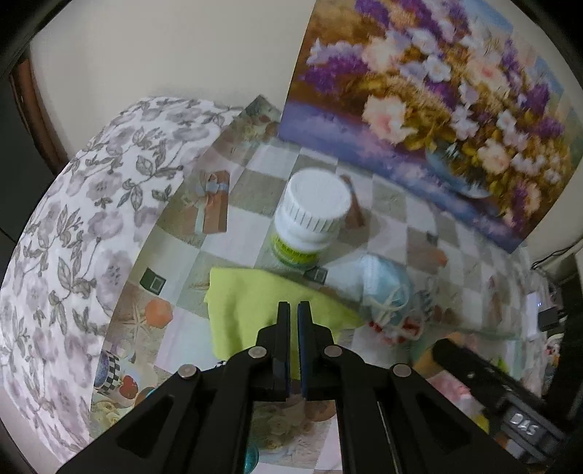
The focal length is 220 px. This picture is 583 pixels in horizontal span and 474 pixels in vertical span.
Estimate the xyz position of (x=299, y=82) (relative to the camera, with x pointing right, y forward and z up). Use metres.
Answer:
(0.012, 0.252, 0.237)

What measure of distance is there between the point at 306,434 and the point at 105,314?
24.4 cm

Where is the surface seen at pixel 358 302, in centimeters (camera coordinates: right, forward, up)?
(7.6, 23.5, -5.7)

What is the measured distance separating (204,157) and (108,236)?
0.163 m

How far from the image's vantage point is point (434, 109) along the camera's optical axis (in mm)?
223

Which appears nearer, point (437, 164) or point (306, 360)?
point (306, 360)

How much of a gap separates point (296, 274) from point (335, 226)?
9.0 centimetres

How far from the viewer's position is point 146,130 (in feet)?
0.983

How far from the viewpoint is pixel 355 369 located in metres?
0.066

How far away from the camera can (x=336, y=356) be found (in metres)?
0.074

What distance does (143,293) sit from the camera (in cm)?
18.6

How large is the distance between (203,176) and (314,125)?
0.180m

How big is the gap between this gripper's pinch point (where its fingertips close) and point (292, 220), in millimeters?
67

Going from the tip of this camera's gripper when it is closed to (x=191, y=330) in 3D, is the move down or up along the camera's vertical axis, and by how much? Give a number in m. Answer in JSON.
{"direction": "down", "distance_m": 0.042}

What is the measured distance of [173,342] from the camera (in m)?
0.181

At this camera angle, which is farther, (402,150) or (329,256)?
(402,150)

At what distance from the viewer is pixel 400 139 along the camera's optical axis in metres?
0.276

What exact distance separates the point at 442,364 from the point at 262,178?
28.3cm

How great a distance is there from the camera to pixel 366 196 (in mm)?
305

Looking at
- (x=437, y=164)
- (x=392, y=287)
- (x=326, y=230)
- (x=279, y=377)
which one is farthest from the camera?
(x=437, y=164)

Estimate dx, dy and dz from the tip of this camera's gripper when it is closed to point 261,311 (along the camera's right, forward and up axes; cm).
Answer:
(-2.3, 4.8, -1.6)

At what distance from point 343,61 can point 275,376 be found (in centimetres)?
33.9

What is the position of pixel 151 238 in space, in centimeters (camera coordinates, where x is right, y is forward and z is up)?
(-14.4, 19.9, 1.2)

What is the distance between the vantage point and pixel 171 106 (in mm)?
339

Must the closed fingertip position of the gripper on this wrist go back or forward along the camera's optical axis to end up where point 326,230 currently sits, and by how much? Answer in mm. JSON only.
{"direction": "forward", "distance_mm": 34}

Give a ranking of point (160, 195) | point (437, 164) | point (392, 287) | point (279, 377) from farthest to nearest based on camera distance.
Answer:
point (437, 164), point (160, 195), point (392, 287), point (279, 377)

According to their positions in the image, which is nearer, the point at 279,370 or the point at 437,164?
the point at 279,370
